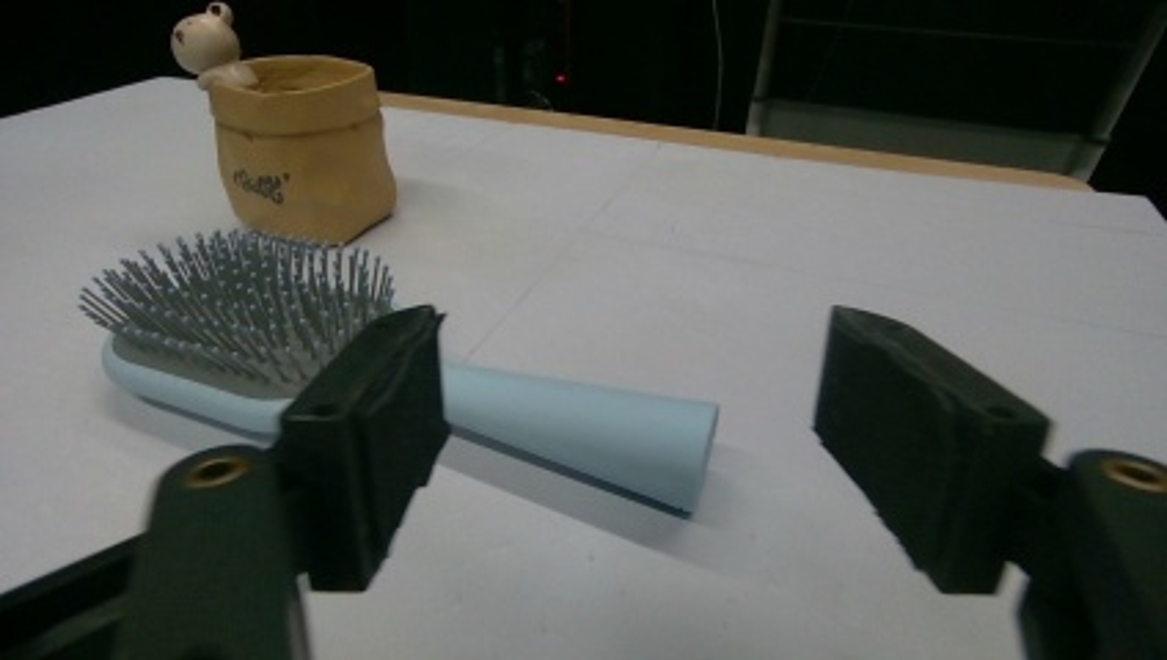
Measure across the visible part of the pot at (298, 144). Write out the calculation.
True size ≈ 8.1 cm
Opposite edges: (217, 165), (382, 134)
Size in pixels = √((382 − 217)² + (165 − 134)²) = 168 px
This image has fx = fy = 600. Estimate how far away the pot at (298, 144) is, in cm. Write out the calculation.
Depth = focal length × true size ÷ size in pixels = 600 × 8.1 ÷ 168 = 28.9 cm
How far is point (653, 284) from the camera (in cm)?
27.1
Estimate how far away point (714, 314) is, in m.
0.25
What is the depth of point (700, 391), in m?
0.21
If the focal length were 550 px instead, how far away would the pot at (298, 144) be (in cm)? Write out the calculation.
Depth = focal length × true size ÷ size in pixels = 550 × 8.1 ÷ 168 = 26.5 cm
